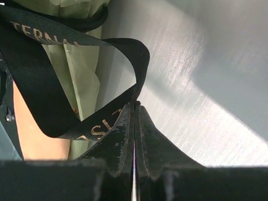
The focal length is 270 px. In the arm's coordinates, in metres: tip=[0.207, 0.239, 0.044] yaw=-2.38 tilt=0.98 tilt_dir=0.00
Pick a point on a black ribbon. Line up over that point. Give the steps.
Black ribbon: at (34, 80)
Going straight down, the gripper lands at: (179, 93)
Gap right in the image ≈ -0.059 m
Gap up in the image ≈ 0.011 m
Image right, in the arm's axes = (cos(yaw), sin(yaw)) = (cos(-2.38), sin(-2.38)) = (-0.724, -0.690)
Image up, in the arm's axes = (-sin(yaw), cos(yaw)) = (0.690, -0.724)
Move = gap right × image right + gap up × image up = -0.059 × (-0.724, -0.690) + 0.011 × (0.690, -0.724) = (0.050, 0.033) m
Goal = tip + move = (0.207, 0.239) + (0.050, 0.033) = (0.257, 0.272) m
Distance to move = √(0.050² + 0.033²) = 0.060 m
Lined up to begin with (within 0.02 m)? 0.060 ≥ 0.02, so no
